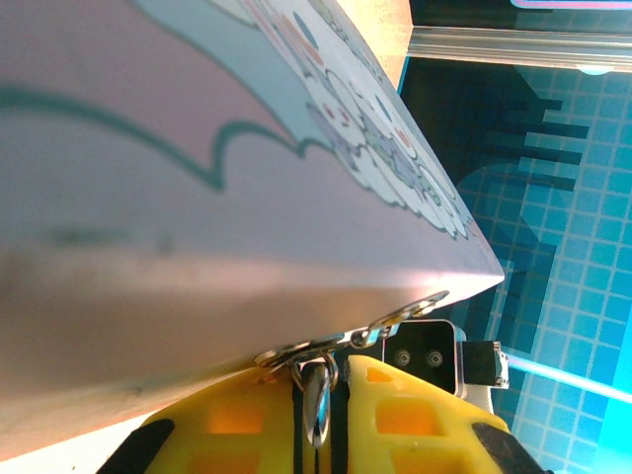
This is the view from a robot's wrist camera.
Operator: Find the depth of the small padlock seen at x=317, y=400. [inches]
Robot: Close to 2.5 in.
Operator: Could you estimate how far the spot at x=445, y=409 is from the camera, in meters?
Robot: About 0.065 m.
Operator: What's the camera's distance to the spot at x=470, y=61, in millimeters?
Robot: Looks like 670 mm.
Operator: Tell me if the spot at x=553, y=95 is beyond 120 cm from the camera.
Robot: No
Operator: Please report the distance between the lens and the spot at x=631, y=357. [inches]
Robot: I'd say 21.6 in.
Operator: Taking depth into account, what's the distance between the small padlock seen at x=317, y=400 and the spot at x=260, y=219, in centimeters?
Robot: Best guess: 3.4 cm.
